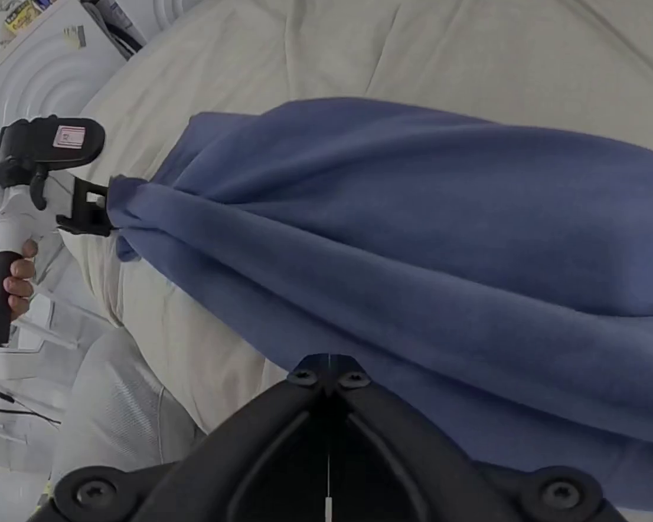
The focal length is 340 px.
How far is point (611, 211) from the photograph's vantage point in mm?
115

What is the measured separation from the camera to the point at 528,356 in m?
0.112

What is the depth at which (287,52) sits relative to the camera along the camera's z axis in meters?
0.306

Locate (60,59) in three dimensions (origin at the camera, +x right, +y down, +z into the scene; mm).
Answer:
(-837, -584, 688)

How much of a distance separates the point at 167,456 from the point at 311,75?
1.179ft

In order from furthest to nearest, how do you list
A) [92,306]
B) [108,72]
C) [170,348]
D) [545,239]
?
1. [92,306]
2. [108,72]
3. [170,348]
4. [545,239]

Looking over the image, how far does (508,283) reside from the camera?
5.17 inches

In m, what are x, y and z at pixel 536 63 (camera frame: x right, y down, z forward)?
(0.148, -0.131, 0.174)

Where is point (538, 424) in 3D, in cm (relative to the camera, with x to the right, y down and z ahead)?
(8.5, 7.0, 11.0)

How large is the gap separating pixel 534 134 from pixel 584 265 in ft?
0.233

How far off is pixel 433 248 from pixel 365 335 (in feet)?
0.168

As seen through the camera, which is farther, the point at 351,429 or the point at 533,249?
the point at 533,249

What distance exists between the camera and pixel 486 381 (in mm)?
120

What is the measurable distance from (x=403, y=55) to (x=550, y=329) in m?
0.225

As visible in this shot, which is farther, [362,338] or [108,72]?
[108,72]

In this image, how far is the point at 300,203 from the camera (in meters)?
0.192

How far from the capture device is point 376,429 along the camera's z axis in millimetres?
73

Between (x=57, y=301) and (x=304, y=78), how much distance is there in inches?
43.58

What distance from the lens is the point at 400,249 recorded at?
0.527 feet

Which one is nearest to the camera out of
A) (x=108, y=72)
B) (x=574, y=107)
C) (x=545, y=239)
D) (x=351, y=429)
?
(x=351, y=429)

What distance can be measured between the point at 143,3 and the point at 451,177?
1257 millimetres

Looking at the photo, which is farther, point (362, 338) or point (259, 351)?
point (259, 351)

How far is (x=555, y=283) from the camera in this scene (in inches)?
4.77
